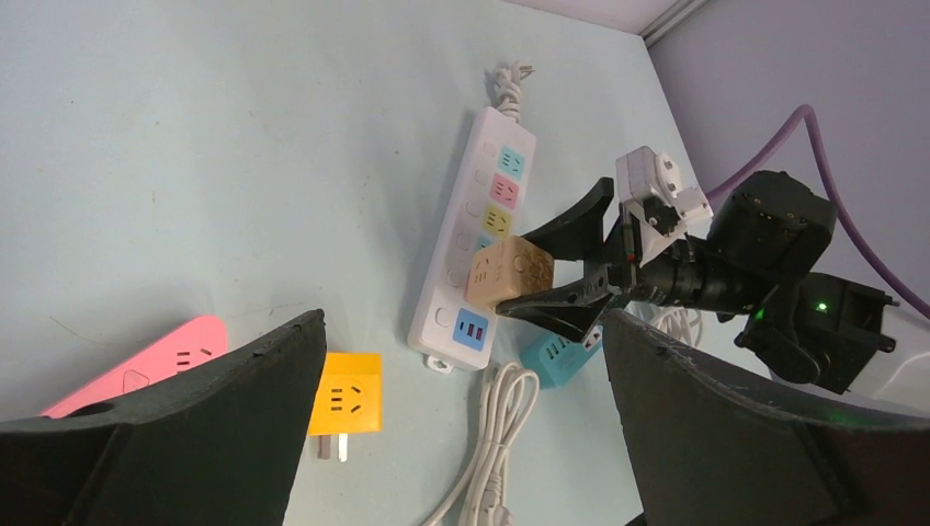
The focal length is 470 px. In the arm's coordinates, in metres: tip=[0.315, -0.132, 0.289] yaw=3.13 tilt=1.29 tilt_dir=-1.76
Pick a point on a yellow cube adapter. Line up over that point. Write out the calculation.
Yellow cube adapter: pixel (347, 404)
Going straight down, the gripper lands at: (285, 399)
Error right in the picture ≈ 0.033 m
Error up in the picture ≈ -0.007 m
Picture right, in the arm's axes = (cos(yaw), sin(yaw)) = (cos(3.13), sin(3.13)) = (-1.000, 0.012)
Picture up, in the arm's axes = (-sin(yaw), cos(yaw)) = (-0.012, -1.000)
Move = error right * picture right + error up * picture up = 0.033 * (-1.000, 0.012) + (-0.007) * (-0.012, -1.000) = (-0.033, 0.007) m
Goal = tip + move = (0.315, -0.132) + (-0.033, 0.007) = (0.282, -0.125) m
Length of the move = sqrt((-0.033)^2 + 0.007^2) = 0.034 m
Lined up to begin with (within 0.02 m)? 0.034 >= 0.02, so no
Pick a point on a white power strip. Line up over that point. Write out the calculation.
White power strip: pixel (453, 328)
Going straight down, the gripper lands at: (285, 399)
Error right in the picture ≈ 0.137 m
Error up in the picture ≈ 0.069 m
Picture right, in the arm's axes = (cos(yaw), sin(yaw)) = (cos(3.13), sin(3.13)) = (-1.000, 0.012)
Picture up, in the arm's axes = (-sin(yaw), cos(yaw)) = (-0.012, -1.000)
Move = error right * picture right + error up * picture up = 0.137 * (-1.000, 0.012) + 0.069 * (-0.012, -1.000) = (-0.138, -0.067) m
Goal = tip + move = (0.315, -0.132) + (-0.138, -0.067) = (0.177, -0.199) m
Length of the move = sqrt((-0.138)^2 + (-0.067)^2) = 0.153 m
Lined up to begin with (within 0.02 m)? 0.153 >= 0.02, so no
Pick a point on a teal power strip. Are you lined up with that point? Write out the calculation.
Teal power strip: pixel (553, 356)
Going straight down, the gripper lands at: (285, 399)
Error right in the picture ≈ 0.259 m
Error up in the picture ≈ 0.053 m
Picture right, in the arm's axes = (cos(yaw), sin(yaw)) = (cos(3.13), sin(3.13)) = (-1.000, 0.012)
Picture up, in the arm's axes = (-sin(yaw), cos(yaw)) = (-0.012, -1.000)
Move = error right * picture right + error up * picture up = 0.259 * (-1.000, 0.012) + 0.053 * (-0.012, -1.000) = (-0.260, -0.050) m
Goal = tip + move = (0.315, -0.132) + (-0.260, -0.050) = (0.055, -0.182) m
Length of the move = sqrt((-0.260)^2 + (-0.050)^2) = 0.265 m
Lined up (within 0.02 m)? 0.265 >= 0.02, so no
